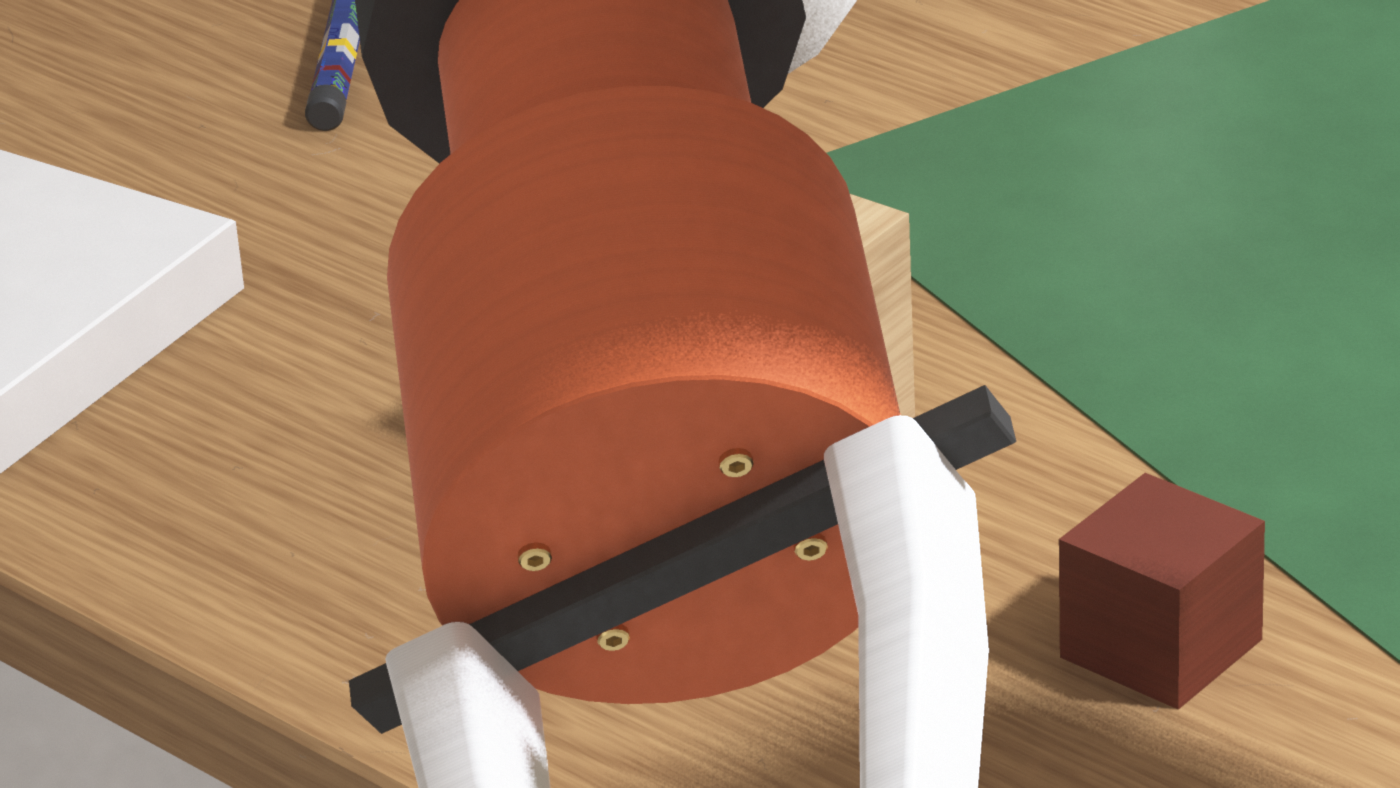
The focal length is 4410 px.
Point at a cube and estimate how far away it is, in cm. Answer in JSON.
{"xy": [1161, 589], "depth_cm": 97.1}
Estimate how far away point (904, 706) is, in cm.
60.0
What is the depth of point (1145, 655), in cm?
98.4
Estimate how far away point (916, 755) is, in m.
0.596
